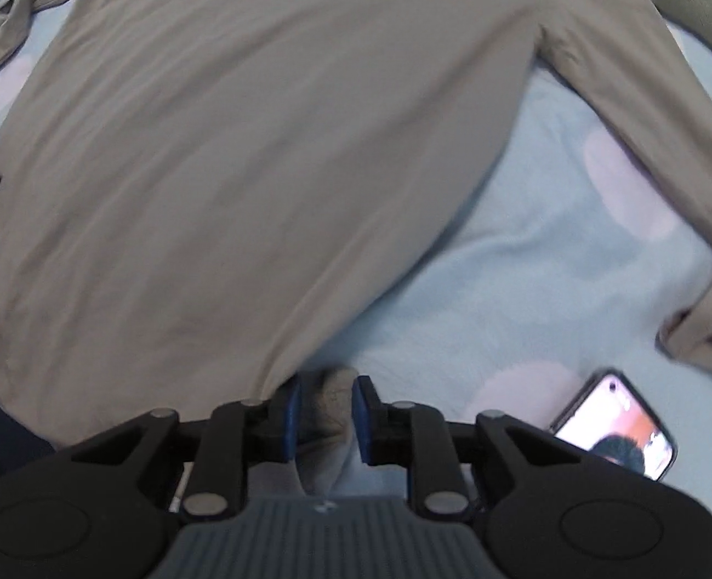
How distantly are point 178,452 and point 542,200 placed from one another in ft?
0.618

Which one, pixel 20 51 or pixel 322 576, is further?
pixel 20 51

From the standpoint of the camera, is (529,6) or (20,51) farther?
(20,51)

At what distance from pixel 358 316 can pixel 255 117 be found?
0.118 metres

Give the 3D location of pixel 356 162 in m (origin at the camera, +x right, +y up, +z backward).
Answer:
(0.001, 0.062, -0.194)

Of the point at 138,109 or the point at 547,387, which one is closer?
the point at 547,387

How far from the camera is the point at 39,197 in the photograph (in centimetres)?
20.5

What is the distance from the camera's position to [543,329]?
0.576ft

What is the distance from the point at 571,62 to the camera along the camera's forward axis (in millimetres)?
200

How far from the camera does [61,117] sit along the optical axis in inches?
8.37

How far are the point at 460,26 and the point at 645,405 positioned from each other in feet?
0.771

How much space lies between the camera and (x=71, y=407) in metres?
0.180

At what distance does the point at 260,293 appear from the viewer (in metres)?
0.186

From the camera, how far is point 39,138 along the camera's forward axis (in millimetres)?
213

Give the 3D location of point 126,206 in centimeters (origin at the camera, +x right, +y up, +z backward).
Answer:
(-12.6, 4.6, -19.8)

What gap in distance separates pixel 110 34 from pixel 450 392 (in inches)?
12.97

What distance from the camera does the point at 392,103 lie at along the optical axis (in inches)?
7.84

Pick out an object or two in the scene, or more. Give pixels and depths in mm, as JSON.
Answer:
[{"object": "shirt", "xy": [252, 165], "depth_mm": 195}, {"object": "phone", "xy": [614, 425], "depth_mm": 157}]
